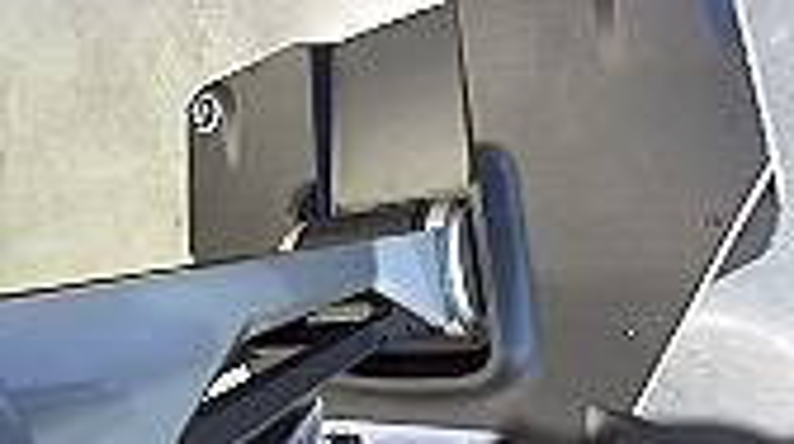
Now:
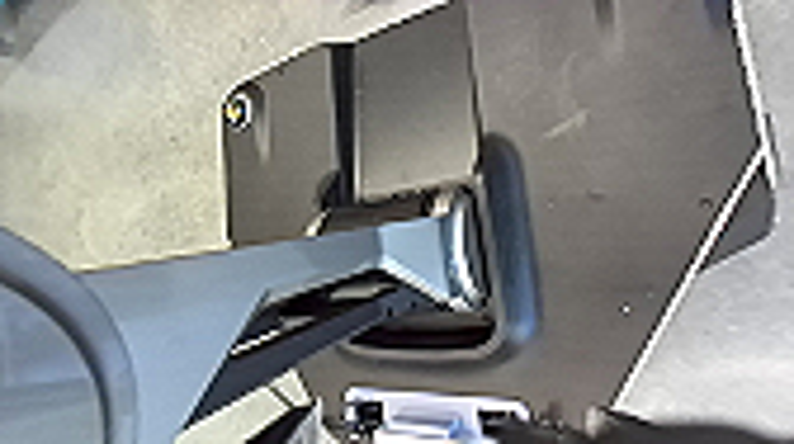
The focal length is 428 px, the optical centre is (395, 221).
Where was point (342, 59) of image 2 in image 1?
[322, 60]
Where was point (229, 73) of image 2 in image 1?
[196, 74]
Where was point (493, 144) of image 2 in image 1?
[487, 153]
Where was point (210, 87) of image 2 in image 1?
[174, 89]
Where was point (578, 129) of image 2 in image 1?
[578, 140]
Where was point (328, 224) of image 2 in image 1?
[304, 239]
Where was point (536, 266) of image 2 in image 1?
[534, 286]
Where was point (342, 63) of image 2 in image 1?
[321, 65]
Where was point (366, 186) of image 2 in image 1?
[344, 196]
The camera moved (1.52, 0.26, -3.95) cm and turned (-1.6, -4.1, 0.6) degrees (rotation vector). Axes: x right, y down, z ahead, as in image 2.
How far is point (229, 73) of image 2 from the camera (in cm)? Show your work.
Same point in image 1: (196, 74)
Lens distortion: small
Without the rotation = (196, 74) rotated by (1.6, 4.1, -0.6) degrees = (229, 67)
Disparity in y = 67 - 73 = -6 px, too small to triangulate
Depth: about 103.7 cm
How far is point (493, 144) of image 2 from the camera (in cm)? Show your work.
Same point in image 1: (487, 153)
Lens distortion: small
Without the rotation = (487, 153) rotated by (1.6, 4.1, -0.6) degrees = (519, 138)
Disparity in x = 519 - 493 = 26 px
Pixels from centre = 519 - 395 = 124 px
Depth = (focal length * move right - pixels from centre * move ahead) / disparity = (428 * 1.52 - 124 * (-3.95)) / 26 = (650.56 - (-489.8)) / 26 = 1140.36 / 26 = 43.9 cm
